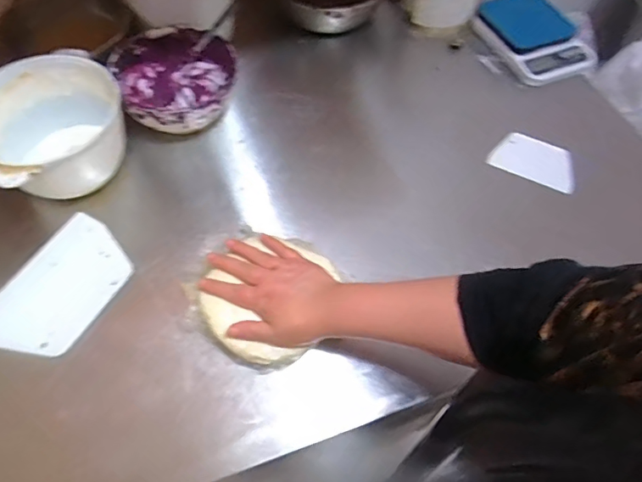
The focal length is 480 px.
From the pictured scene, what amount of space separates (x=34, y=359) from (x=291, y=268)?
12.47 inches

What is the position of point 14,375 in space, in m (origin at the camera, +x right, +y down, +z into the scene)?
(-0.350, 0.154, 0.530)

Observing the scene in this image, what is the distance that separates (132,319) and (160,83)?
381 millimetres

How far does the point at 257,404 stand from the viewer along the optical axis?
54.3 centimetres

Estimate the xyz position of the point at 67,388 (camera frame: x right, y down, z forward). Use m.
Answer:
(-0.288, 0.167, 0.530)

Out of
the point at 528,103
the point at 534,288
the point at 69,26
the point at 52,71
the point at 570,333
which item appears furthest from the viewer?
the point at 528,103

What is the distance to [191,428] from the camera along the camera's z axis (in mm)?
518

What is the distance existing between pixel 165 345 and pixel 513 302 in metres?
0.386

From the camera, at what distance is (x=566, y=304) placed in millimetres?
357

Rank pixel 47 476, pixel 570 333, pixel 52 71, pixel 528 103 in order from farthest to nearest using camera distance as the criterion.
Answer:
pixel 528 103
pixel 52 71
pixel 47 476
pixel 570 333

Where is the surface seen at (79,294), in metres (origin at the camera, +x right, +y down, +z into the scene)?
(-0.304, 0.067, 0.588)

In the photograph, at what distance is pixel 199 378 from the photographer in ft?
1.788

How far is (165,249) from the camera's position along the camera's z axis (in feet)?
2.047

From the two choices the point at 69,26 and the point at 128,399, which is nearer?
the point at 128,399

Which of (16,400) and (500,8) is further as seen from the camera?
(500,8)

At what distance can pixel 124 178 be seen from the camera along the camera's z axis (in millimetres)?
688

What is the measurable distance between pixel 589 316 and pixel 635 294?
3.1 centimetres

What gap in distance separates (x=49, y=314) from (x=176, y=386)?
18.7 cm

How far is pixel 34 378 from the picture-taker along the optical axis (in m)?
0.530

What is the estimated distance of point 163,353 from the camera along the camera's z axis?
565 mm

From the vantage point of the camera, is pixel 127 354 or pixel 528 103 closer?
pixel 127 354

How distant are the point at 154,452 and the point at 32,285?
0.878ft

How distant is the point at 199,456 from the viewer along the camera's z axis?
19.77 inches
